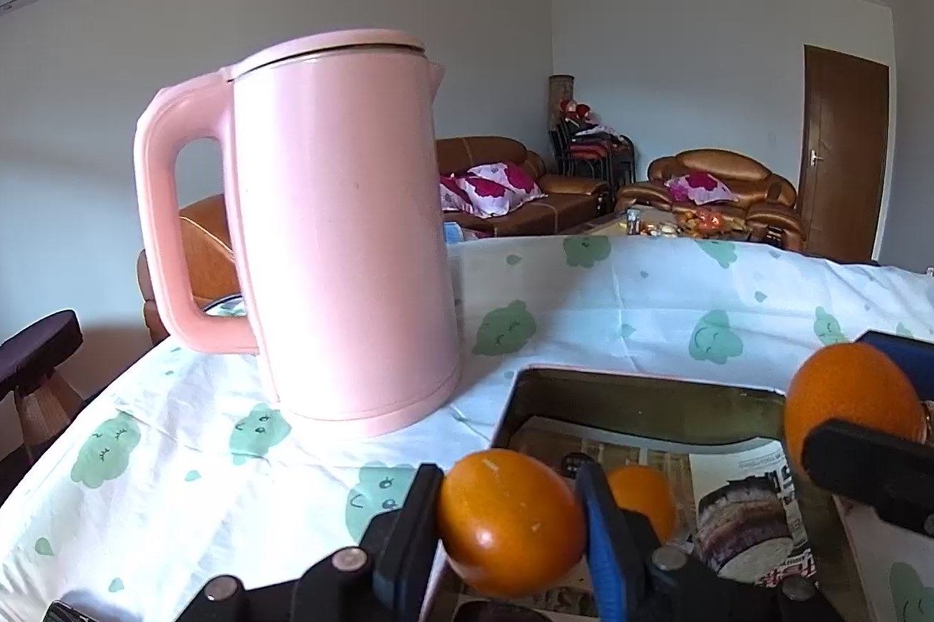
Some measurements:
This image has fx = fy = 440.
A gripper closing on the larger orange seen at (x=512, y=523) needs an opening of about 33 mm.
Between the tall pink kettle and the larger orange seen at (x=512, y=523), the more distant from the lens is the tall pink kettle.
